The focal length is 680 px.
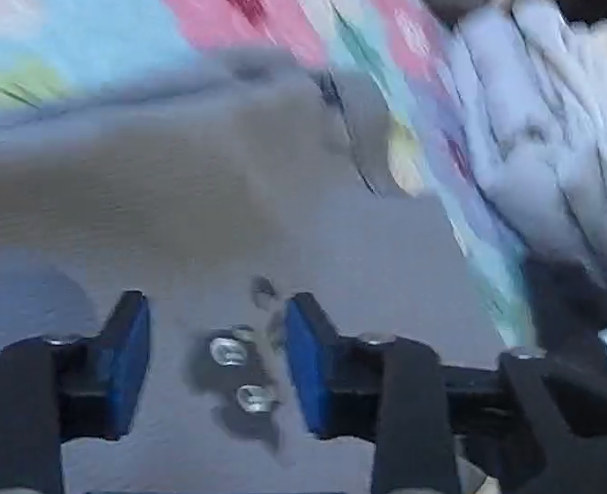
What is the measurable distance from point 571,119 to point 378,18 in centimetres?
19.5

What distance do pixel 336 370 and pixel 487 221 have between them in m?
0.484

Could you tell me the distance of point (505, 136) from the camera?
58.8 centimetres

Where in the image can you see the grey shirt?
(21, 216)

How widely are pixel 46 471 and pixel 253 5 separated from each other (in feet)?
1.289

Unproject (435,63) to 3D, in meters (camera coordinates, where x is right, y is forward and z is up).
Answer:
(0.135, 0.661, 0.179)

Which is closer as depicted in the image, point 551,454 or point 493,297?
point 551,454

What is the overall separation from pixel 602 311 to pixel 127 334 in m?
0.493

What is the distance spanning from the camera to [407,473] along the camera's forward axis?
2.82 inches

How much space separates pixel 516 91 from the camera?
608 mm

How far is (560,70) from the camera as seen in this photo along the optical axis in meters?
0.599

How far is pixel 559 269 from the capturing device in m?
0.543

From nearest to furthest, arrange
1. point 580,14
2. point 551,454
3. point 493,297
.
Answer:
point 551,454
point 493,297
point 580,14

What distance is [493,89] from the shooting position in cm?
62.9

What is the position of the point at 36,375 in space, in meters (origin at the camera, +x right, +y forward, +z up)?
(-0.035, 0.087, -0.018)

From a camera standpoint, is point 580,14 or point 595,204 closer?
point 595,204

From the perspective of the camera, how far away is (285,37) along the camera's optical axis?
432mm

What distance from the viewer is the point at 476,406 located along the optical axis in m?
0.095
